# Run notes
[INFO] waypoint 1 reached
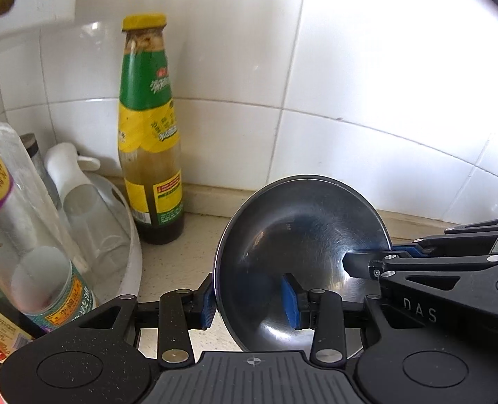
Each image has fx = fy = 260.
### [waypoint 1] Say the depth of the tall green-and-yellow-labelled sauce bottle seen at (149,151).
Approximately 22.6 centimetres.

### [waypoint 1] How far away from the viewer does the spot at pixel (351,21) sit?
About 20.3 centimetres.

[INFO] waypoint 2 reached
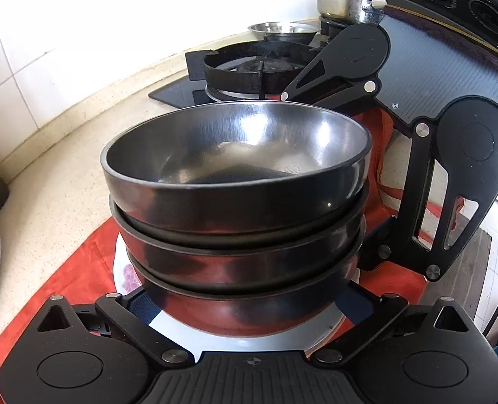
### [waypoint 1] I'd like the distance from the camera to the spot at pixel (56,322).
12.8 centimetres or so.

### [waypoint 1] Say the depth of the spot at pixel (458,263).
7.9 centimetres or so.

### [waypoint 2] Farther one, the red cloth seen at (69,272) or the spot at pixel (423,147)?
The red cloth seen at (69,272) is the more distant one.

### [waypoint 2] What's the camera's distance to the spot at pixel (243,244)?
Approximately 6.9 centimetres.

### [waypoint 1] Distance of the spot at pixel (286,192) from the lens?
Estimated at 14.3 centimetres.

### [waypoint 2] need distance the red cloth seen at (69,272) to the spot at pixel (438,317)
I'd say 27.4 centimetres.

